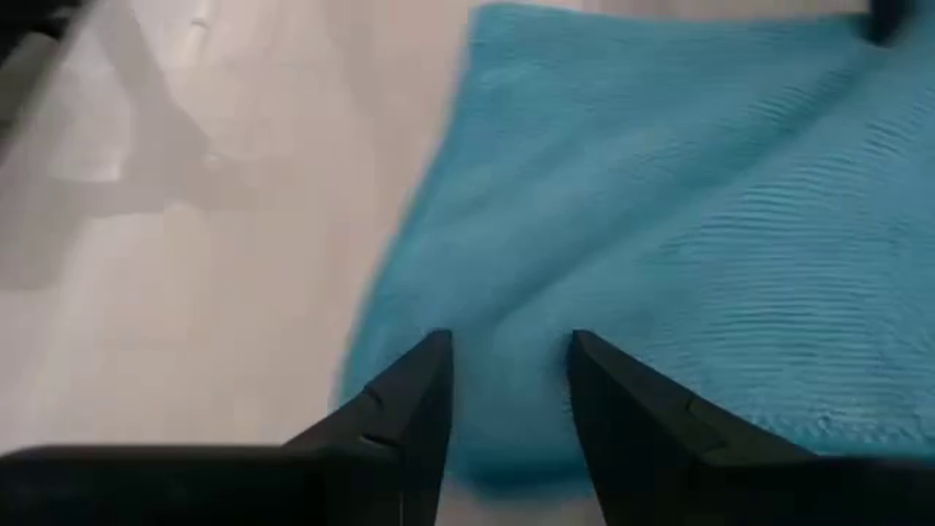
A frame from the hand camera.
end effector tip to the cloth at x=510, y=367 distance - 0.9 cm
